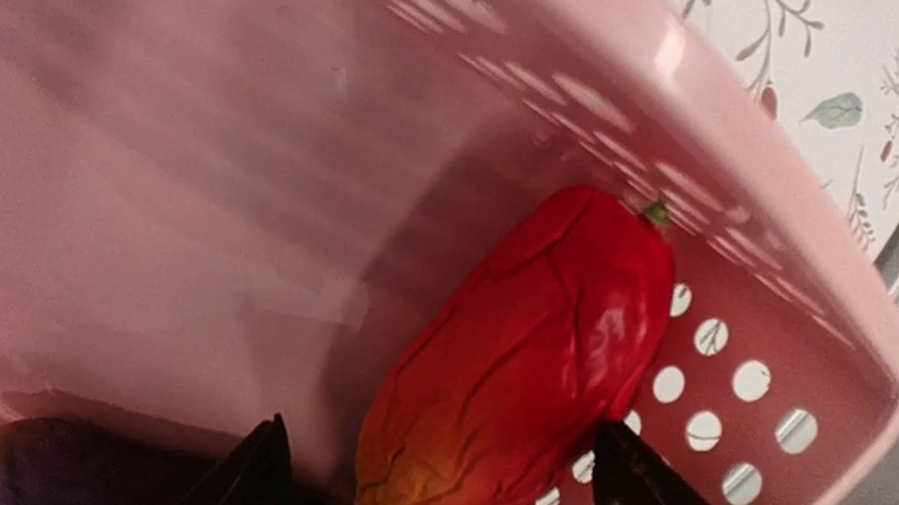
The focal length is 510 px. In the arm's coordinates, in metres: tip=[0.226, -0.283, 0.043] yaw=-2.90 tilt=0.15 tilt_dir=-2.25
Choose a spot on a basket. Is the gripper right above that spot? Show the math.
Basket: at (274, 94)
Where the gripper would land: (441, 447)
Error right in the image ≈ -0.032 m
Error up in the image ≈ 0.064 m
Image right, in the arm's axes = (cos(yaw), sin(yaw)) = (cos(-2.90), sin(-2.90)) = (-0.971, -0.239)
Image up, in the arm's axes = (-sin(yaw), cos(yaw)) = (0.239, -0.971)
Move = error right * image right + error up * image up = -0.032 * (-0.971, -0.239) + 0.064 * (0.239, -0.971) = (0.046, -0.054) m
Target = tip + move = (0.226, -0.283) + (0.046, -0.054) = (0.272, -0.337) m
Length of the move = sqrt(0.046^2 + (-0.054)^2) = 0.071 m
Lined up (within 0.02 m)? 0.071 >= 0.02, so no
